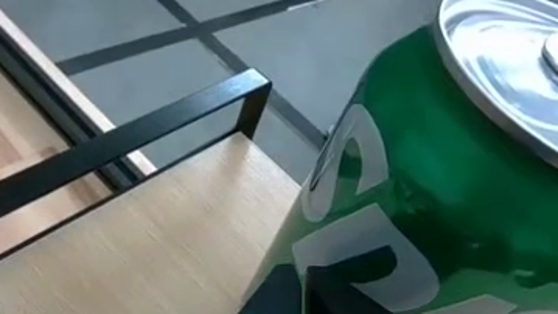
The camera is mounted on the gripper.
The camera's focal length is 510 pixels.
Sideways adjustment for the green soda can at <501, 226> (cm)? About 2.9 centimeters to the right.
